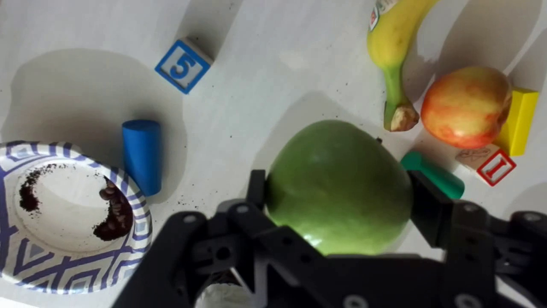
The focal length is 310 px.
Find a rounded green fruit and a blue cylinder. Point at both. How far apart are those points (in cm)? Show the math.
Rounded green fruit: pixel (337, 197), depth ≈ 13.7 cm
Blue cylinder: pixel (143, 158), depth ≈ 25.7 cm
Difference across the image ≈ 13.6 cm
Depth difference = 25.7 − 13.7 = 12.0 cm
Straight-line distance = √(difference across the image² + depth difference²) = √(13.6² + 12.0²) = 18.1 cm
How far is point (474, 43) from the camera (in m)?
0.275
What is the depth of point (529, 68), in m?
0.289
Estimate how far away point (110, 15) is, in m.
0.240
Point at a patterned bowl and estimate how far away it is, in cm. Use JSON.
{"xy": [64, 224], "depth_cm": 29.9}
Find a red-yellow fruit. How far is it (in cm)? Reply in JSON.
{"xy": [468, 106], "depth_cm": 23.4}
